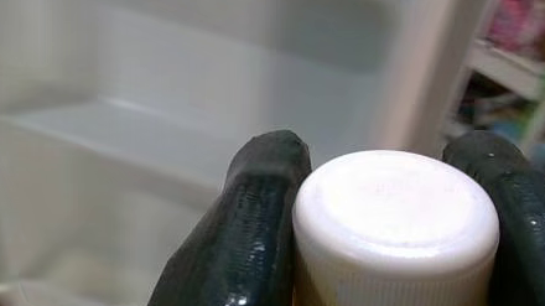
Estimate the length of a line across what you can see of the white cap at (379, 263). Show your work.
Actual span ~ 2.6 cm
Endpoints: (296, 263), (492, 263)
Apparent span = 492 - 296 = 196 px
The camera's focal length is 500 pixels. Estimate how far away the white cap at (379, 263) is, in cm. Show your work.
Depth = focal length * actual span / apparent span = 500 * 2.6 / 196 = 6.6 cm
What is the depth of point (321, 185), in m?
0.07
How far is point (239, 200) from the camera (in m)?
0.07
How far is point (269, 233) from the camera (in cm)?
6.5
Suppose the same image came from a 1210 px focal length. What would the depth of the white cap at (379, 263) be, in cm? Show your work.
Depth = focal length * actual span / apparent span = 1210 * 2.6 / 196 = 16.1 cm
